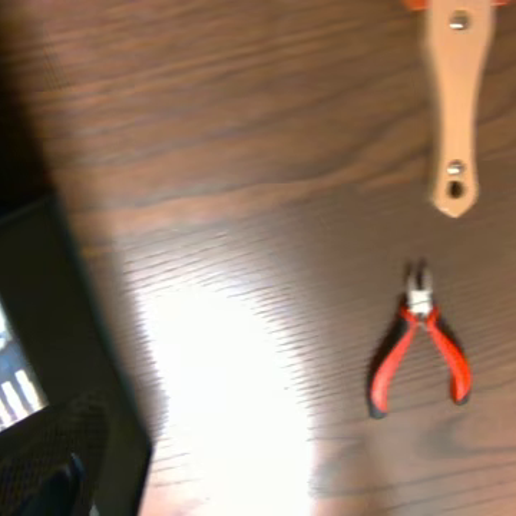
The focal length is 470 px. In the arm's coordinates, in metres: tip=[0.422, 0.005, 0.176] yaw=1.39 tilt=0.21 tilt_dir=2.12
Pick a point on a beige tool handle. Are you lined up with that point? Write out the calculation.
Beige tool handle: pixel (469, 36)
Spot straight below the gripper: (265, 225)
Offset right in the picture ≈ 0.105 m
Offset up in the picture ≈ 0.102 m
Picture right, in the arm's axes = (cos(yaw), sin(yaw)) = (cos(1.39), sin(1.39)) = (0.180, 0.984)
Picture up, in the arm's axes = (-sin(yaw), cos(yaw)) = (-0.984, 0.180)
Move = offset right × picture right + offset up × picture up = 0.105 × (0.180, 0.984) + 0.102 × (-0.984, 0.180) = (-0.081, 0.122) m
New position = tip + move = (0.422, 0.005) + (-0.081, 0.122) = (0.341, 0.127) m
Length of the move = √((-0.081)² + 0.122²) = 0.146 m
Lined up (within 0.02 m)? 0.146 ≥ 0.02, so no
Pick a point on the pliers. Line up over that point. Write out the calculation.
Pliers: pixel (419, 310)
Spot straight below the gripper: (265, 225)
Offset right in the picture ≈ 0.096 m
Offset up in the picture ≈ -0.056 m
Picture right, in the arm's axes = (cos(yaw), sin(yaw)) = (cos(1.39), sin(1.39)) = (0.180, 0.984)
Picture up, in the arm's axes = (-sin(yaw), cos(yaw)) = (-0.984, 0.180)
Move = offset right × picture right + offset up × picture up = 0.096 × (0.180, 0.984) + (-0.056) × (-0.984, 0.180) = (0.072, 0.084) m
New position = tip + move = (0.422, 0.005) + (0.072, 0.084) = (0.494, 0.089) m
Length of the move = √(0.072² + 0.084²) = 0.111 m
Lined up already (within 0.02 m)? 0.111 ≥ 0.02, so no
